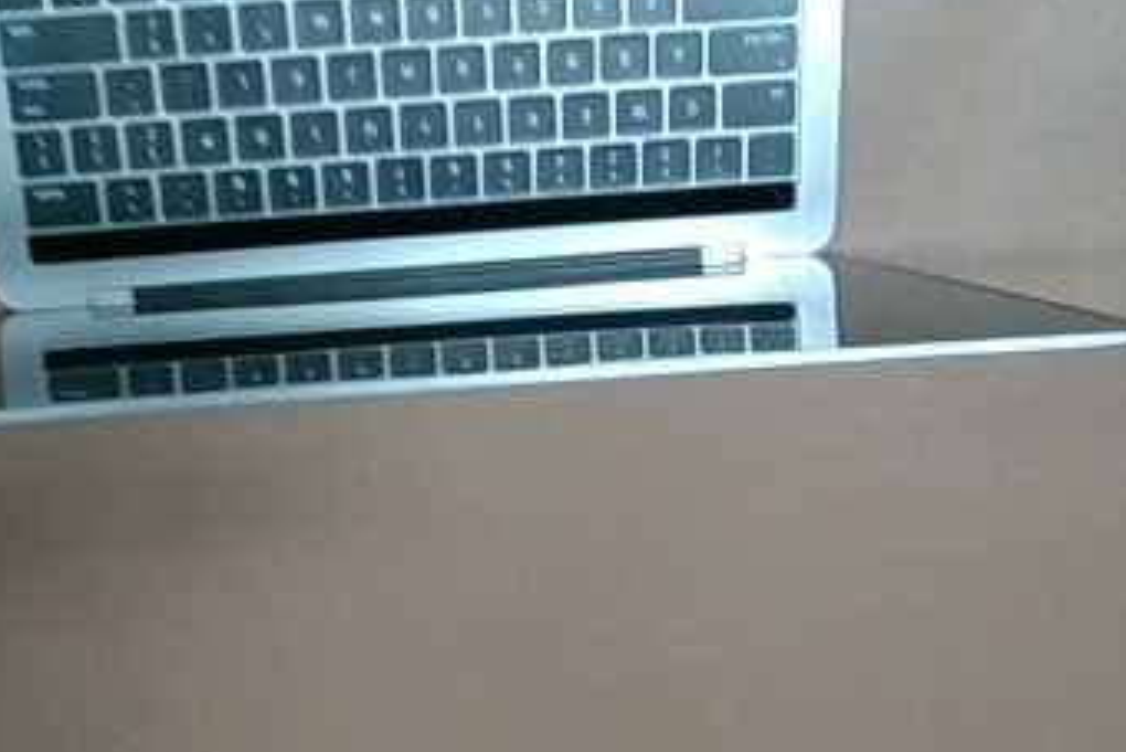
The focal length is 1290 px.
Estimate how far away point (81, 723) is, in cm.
51.7
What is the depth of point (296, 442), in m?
0.485
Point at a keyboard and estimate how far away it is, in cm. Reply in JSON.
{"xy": [422, 81], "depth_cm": 43.9}
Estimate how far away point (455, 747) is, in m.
0.531
